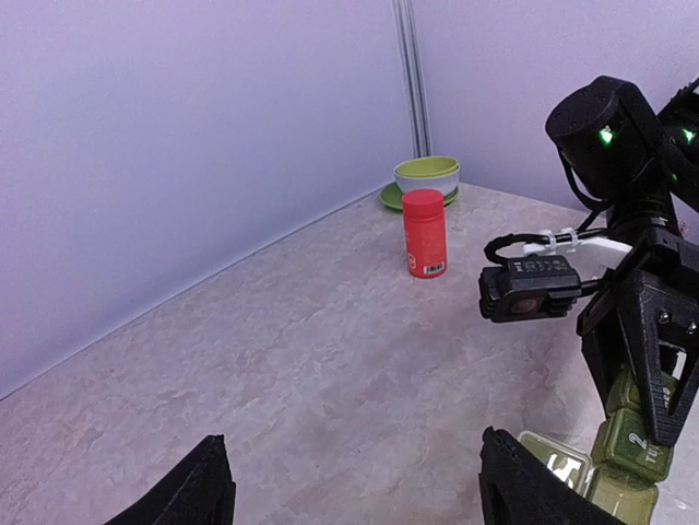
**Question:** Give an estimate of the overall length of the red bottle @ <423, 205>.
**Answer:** 4.4 in

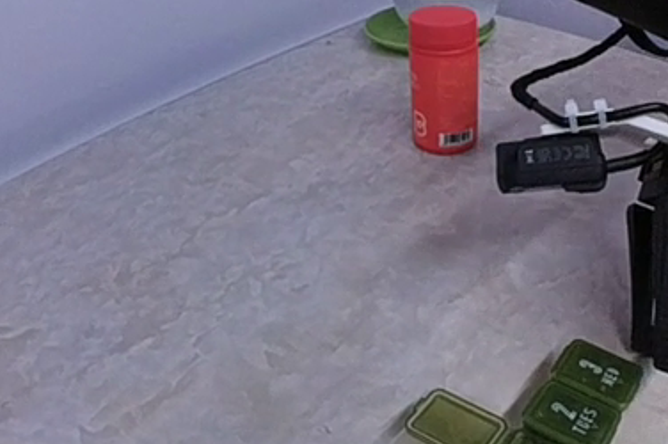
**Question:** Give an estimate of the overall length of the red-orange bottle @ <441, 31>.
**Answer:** 4.4 in

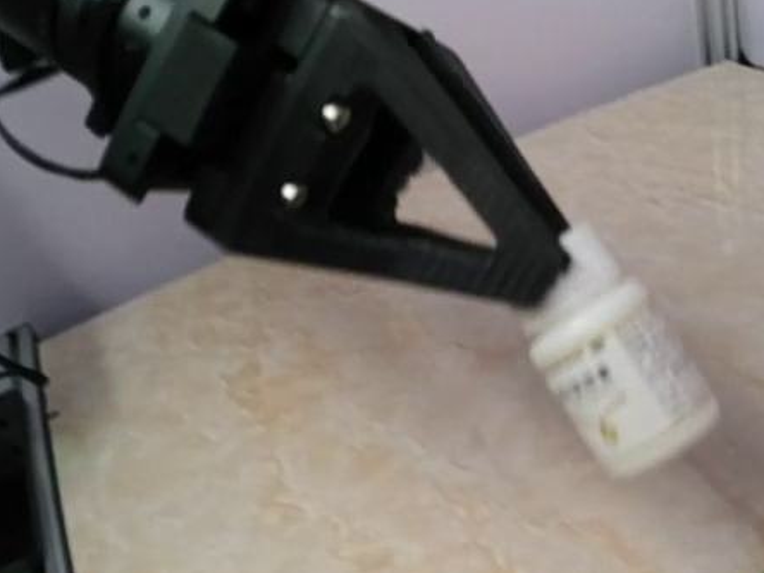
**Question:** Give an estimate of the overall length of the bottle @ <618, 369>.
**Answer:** 2.0 in

